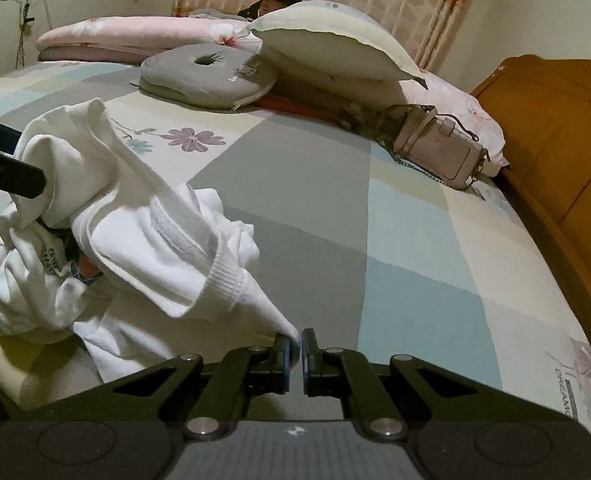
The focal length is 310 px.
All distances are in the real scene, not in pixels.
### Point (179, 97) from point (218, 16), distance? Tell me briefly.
That's roughly 28.3 in.

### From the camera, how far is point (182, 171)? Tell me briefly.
15.6 in or so.

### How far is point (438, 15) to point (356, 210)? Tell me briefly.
About 90.1 in apart.

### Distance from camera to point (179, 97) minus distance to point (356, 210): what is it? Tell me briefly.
About 6.7 in.

